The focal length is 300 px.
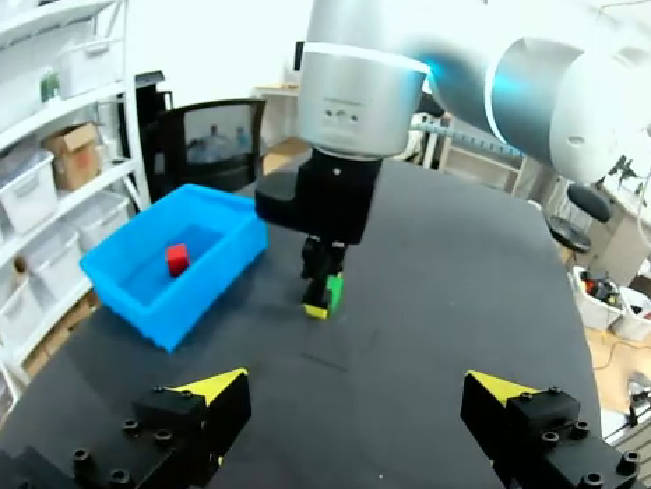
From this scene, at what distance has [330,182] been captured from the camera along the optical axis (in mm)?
237

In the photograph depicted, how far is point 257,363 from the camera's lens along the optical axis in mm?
277

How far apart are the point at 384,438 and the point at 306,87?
294mm

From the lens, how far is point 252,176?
129.4 centimetres

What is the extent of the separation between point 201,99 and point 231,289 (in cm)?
222.3

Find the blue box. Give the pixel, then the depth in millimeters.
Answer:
(178, 323), 284 millimeters

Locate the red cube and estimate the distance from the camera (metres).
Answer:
(178, 259), 0.358 metres

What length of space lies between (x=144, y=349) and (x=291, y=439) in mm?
190

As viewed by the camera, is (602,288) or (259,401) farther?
(602,288)

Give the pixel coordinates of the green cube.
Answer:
[333,291]

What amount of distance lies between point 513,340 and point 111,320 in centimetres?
52.4

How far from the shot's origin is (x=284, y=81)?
112.37 inches

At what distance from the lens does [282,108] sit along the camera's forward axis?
306.1 cm

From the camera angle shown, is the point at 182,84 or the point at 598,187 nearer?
the point at 598,187

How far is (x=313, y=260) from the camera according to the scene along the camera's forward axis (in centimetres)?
26.8

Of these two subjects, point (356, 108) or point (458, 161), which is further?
point (458, 161)

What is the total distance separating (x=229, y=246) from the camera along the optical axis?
0.345 m

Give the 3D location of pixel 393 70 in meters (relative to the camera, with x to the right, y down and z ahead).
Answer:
(0.041, -0.114, 0.164)

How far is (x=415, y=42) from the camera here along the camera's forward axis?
0.497 feet

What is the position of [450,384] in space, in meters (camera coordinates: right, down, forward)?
(0.130, 0.148, 0.265)
